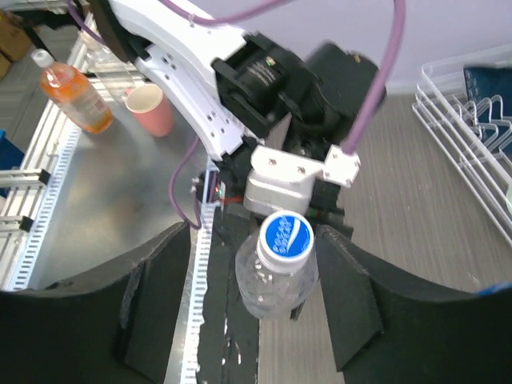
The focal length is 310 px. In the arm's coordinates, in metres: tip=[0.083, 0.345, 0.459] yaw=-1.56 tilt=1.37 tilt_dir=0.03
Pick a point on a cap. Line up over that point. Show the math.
Cap: pixel (286, 238)
Where the gripper would land: (256, 248)
Gap right in the image ≈ 0.017 m
Gap up in the image ≈ 0.002 m
Image right, in the arm's axes = (cos(yaw), sin(yaw)) = (cos(-1.56), sin(-1.56)) = (0.011, -1.000)
Image up, in the arm's axes = (-sin(yaw), cos(yaw)) = (1.000, 0.011)
Move = gap right · image right + gap up · image up = 0.017 · (0.011, -1.000) + 0.002 · (1.000, 0.011) = (0.002, -0.017) m
New position = tip + move = (0.083, 0.345) + (0.002, -0.017) = (0.085, 0.328) m
Distance to move = √(0.002² + (-0.017)²) = 0.017 m
Lined up already (within 0.02 m)? 0.017 < 0.02, so yes
